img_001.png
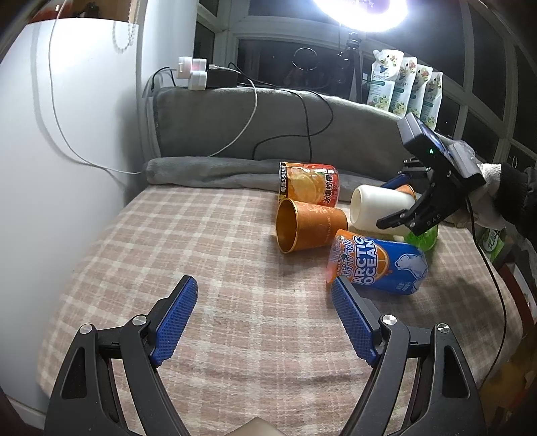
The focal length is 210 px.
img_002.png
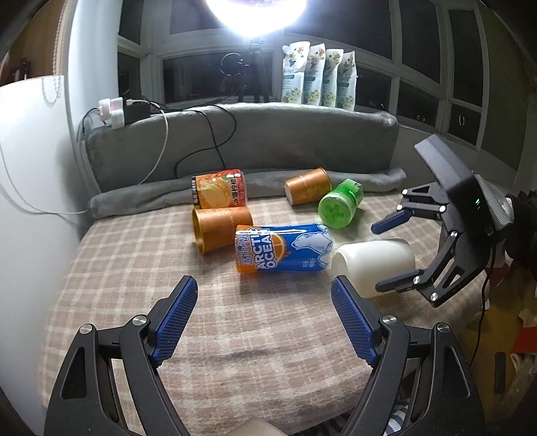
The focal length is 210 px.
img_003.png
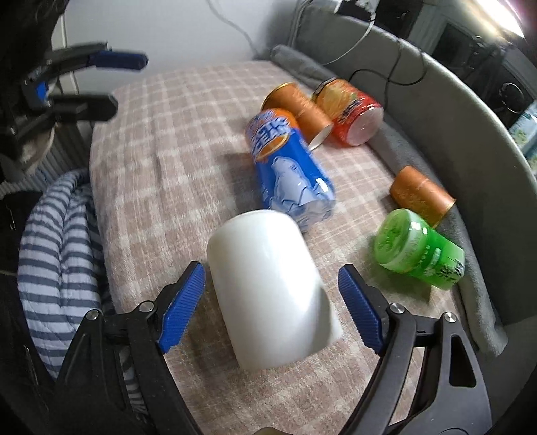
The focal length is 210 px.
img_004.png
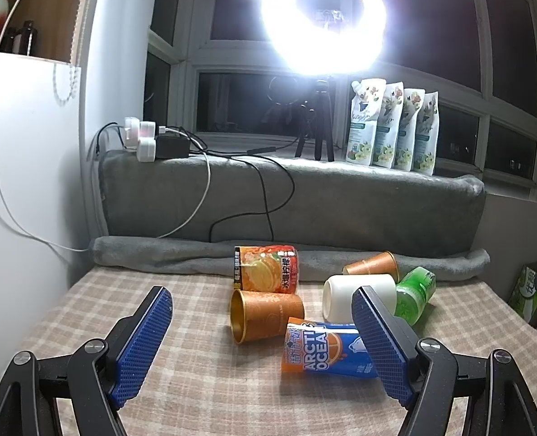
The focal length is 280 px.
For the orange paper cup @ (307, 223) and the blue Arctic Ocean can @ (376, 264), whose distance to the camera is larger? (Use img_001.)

The more distant is the orange paper cup.

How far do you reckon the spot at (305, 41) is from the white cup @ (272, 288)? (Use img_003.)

Roughly 587 mm.

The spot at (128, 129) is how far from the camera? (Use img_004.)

Maybe 430 mm.

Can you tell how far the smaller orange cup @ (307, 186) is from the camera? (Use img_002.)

The camera is 400 mm from the smaller orange cup @ (307, 186).

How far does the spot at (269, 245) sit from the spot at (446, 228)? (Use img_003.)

Straight line: 271 mm.

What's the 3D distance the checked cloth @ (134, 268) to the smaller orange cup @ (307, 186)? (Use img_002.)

I get 349 mm.

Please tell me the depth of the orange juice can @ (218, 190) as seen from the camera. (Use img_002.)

About 353 mm.

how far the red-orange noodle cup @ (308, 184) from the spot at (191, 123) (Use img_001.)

approx 278 mm

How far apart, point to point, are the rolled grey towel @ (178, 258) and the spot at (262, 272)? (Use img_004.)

~171 mm

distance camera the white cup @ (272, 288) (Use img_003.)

104 mm, roughly.

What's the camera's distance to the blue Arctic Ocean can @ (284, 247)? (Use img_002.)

Its depth is about 253 mm.

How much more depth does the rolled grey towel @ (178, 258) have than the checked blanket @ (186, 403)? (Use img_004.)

It's 243 mm farther away.

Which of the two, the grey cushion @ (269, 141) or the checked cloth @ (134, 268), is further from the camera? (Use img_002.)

Probably the grey cushion.

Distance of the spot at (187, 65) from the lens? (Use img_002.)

Its depth is about 856 mm.

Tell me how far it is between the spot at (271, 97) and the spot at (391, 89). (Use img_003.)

Around 230 mm, point to point.

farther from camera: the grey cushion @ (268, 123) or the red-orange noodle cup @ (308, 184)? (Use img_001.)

The grey cushion.

